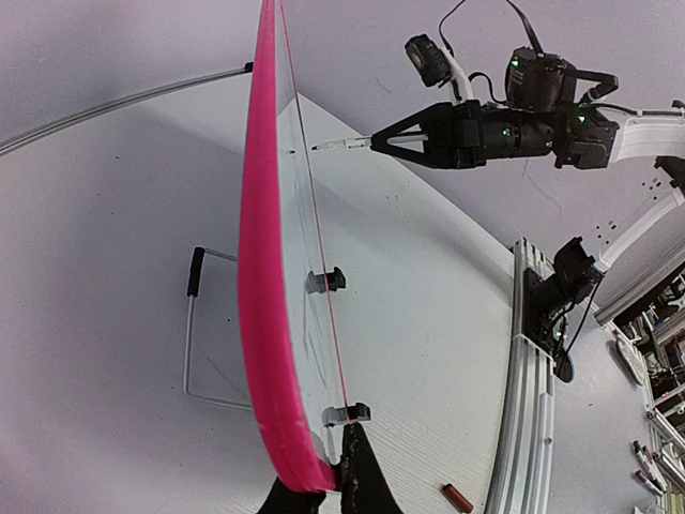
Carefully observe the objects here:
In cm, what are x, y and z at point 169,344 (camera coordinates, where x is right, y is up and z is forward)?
(-14.6, -8.3, 29.6)

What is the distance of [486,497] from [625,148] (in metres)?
0.432

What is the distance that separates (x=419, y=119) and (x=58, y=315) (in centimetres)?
38.3

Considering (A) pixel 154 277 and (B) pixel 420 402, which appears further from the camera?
(B) pixel 420 402

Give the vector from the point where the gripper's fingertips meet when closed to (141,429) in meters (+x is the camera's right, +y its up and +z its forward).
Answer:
(-0.151, -0.089, 0.143)

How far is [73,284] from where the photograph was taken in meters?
0.280

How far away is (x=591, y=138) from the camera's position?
0.312m

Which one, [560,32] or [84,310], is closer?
[84,310]

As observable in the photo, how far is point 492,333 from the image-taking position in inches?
20.19

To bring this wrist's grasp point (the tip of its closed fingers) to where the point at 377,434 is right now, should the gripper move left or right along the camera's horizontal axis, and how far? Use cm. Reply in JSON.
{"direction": "right", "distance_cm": 4.3}

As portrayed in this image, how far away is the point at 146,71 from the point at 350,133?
1.368 feet

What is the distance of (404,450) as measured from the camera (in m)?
0.326

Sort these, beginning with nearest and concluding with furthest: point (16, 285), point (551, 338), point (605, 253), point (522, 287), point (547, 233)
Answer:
point (16, 285)
point (605, 253)
point (551, 338)
point (522, 287)
point (547, 233)

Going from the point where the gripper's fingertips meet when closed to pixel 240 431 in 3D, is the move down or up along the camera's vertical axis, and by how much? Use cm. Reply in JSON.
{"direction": "down", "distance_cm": 10.0}

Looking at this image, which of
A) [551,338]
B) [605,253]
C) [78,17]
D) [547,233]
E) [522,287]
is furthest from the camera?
[547,233]

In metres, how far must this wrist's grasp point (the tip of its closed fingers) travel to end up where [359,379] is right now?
0.280

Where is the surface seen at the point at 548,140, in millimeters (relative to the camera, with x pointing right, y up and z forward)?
(231, 118, 333)

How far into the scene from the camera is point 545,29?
1.658 feet

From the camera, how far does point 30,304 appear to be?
245mm

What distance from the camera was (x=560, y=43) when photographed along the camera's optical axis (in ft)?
1.661

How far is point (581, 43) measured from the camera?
1.592 ft

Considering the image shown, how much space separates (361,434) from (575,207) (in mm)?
770

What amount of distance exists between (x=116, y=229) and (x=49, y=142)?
0.598ft

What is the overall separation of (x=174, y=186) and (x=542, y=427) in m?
0.585

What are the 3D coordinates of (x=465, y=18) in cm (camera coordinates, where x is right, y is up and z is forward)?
(24.9, 43.9, 56.5)

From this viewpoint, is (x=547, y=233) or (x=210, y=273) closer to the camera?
(x=210, y=273)

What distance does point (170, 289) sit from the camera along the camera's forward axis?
13.02 inches
